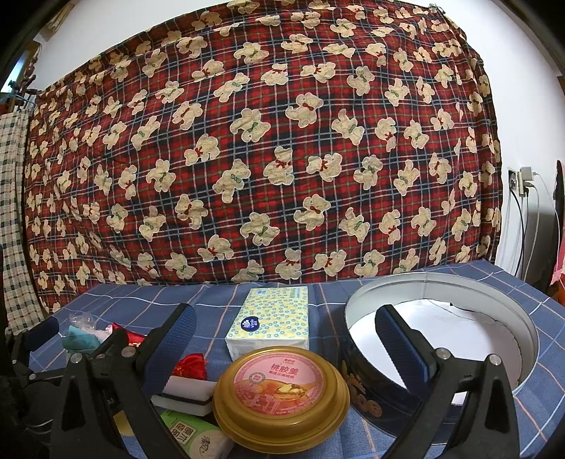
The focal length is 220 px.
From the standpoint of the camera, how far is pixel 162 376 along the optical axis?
0.068 metres

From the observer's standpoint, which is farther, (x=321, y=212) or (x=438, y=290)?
(x=321, y=212)

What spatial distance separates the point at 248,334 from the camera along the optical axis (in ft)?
0.736

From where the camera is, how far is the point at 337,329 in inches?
11.79

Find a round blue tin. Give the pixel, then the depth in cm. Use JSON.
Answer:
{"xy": [441, 339], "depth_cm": 22.3}

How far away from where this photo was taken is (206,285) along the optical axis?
0.463m

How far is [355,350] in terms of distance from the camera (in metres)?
0.164

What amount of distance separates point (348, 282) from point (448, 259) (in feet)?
1.031

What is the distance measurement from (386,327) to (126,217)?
1.753 ft

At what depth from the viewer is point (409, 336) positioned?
74 millimetres

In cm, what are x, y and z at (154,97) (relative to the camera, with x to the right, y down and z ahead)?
(-30.6, -34.2, 35.3)

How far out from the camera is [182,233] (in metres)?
0.422

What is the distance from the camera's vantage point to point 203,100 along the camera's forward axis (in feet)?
1.168

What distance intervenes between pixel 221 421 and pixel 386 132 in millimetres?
537

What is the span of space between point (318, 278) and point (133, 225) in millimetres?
447

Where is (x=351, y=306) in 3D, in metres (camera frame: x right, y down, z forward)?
(0.087, 0.083, 0.268)

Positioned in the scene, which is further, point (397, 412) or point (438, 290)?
point (438, 290)

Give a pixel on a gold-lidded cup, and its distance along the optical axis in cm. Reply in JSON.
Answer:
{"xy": [281, 392], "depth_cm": 14.1}

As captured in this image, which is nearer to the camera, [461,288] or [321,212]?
[461,288]

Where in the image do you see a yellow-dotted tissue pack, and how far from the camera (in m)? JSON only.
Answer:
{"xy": [272, 318], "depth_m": 0.250}
